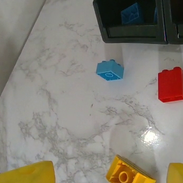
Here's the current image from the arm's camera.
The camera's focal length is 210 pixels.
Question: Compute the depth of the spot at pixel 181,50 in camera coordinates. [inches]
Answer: 11.1 in

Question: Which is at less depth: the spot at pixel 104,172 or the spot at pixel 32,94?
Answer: The spot at pixel 104,172

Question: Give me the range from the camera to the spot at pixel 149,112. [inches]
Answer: 11.1 in

